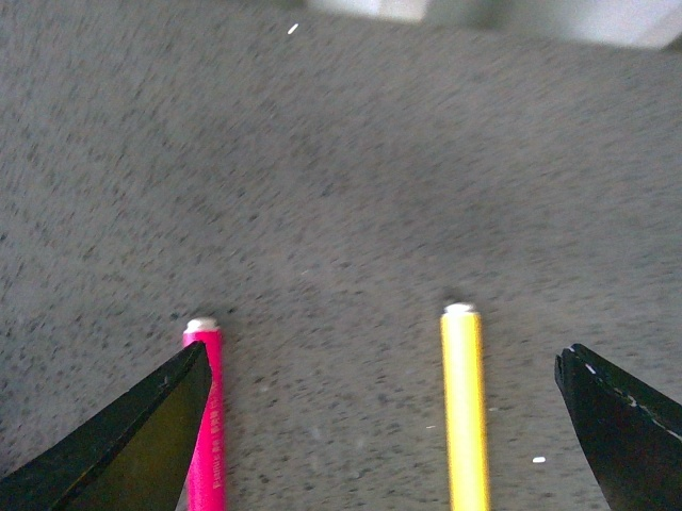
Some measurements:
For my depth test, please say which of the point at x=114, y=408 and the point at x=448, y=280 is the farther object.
The point at x=448, y=280.
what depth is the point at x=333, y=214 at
Around 21.6 centimeters.
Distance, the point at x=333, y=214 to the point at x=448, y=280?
Around 6.6 centimeters.
